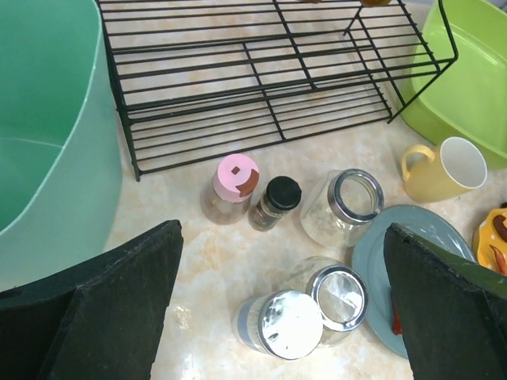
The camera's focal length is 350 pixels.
**Under 0.5 meters from my fingertips to the small jar at [282, 196]? True or false?**
true

**Compared with the jaws, is the shiny-lidded cylindrical jar at [343, 202] on the left or the right? Tell me briefly.**
That's right.

**Measured only along the gripper's pointing direction, how far away from the fingertips is the shiny-lidded cylindrical jar at [343, 202] (meters)? No need to be exact. Tell me briefly.**
Roughly 0.17 meters.

